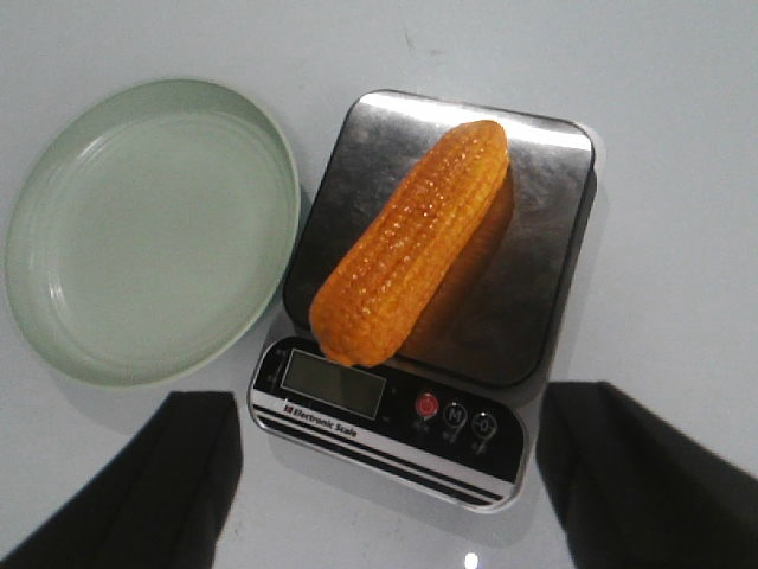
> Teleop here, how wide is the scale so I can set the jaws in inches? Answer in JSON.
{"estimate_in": 5}
